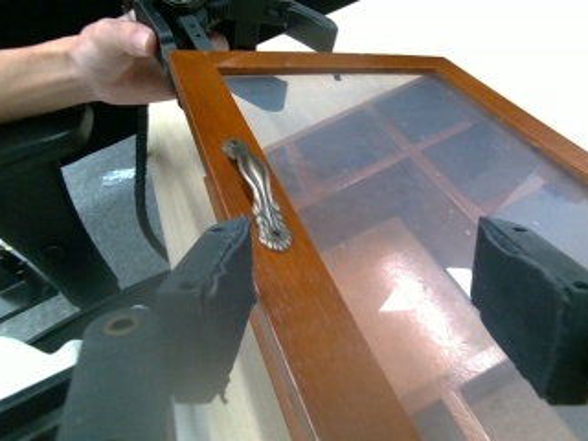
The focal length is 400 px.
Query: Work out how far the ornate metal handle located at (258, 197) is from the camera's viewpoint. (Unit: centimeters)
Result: approximately 15.6cm
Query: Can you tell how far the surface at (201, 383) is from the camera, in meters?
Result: approximately 0.074m
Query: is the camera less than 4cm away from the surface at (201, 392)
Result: nope
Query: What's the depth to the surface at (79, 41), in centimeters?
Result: approximately 31.7cm
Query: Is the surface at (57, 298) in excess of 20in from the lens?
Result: yep
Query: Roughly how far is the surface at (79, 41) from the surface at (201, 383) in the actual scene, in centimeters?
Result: approximately 32.8cm
